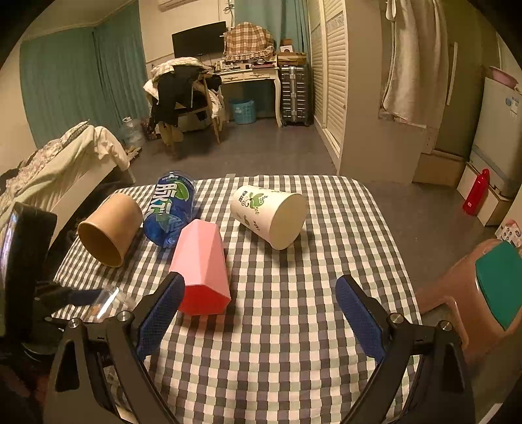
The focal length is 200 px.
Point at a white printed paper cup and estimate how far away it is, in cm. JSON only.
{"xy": [274, 214], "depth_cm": 21.3}
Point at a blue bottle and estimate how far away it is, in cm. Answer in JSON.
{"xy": [169, 212], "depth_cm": 22.9}
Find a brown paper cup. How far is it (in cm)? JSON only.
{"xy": [107, 233], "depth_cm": 20.4}
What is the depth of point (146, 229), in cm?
23.3
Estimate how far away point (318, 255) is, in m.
0.244
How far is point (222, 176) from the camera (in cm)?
142.2
